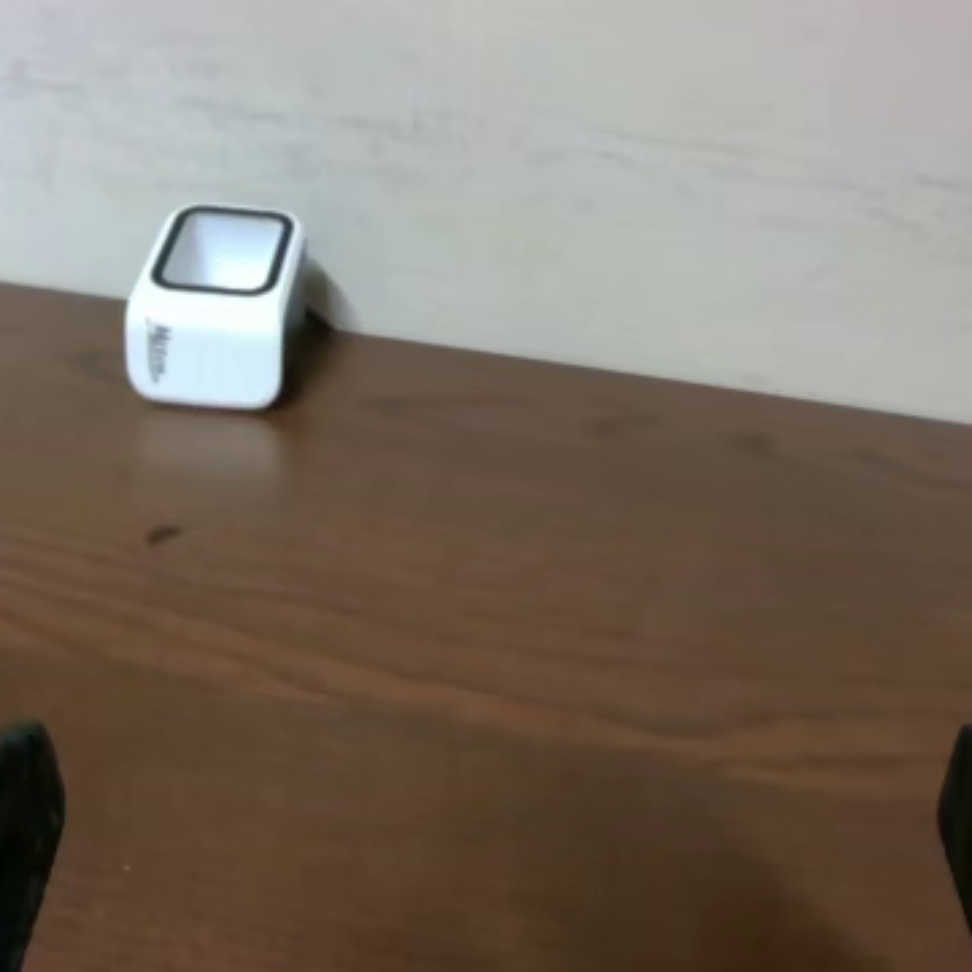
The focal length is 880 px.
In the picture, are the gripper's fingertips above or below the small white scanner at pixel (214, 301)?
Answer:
below
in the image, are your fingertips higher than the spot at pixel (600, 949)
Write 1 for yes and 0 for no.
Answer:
1
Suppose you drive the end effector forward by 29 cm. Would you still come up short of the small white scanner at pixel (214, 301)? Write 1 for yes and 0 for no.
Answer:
1
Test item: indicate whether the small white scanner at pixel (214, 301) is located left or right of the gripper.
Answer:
left
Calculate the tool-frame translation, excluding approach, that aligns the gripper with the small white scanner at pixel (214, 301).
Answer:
left 15.6 cm; down 3.8 cm
